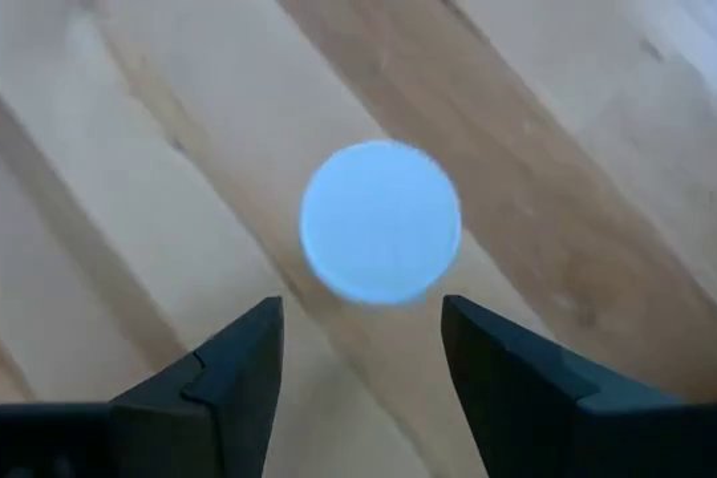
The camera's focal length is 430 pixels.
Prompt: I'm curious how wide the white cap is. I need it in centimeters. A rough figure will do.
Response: 3 centimeters.

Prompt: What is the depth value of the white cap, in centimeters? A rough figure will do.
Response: 7 centimeters.

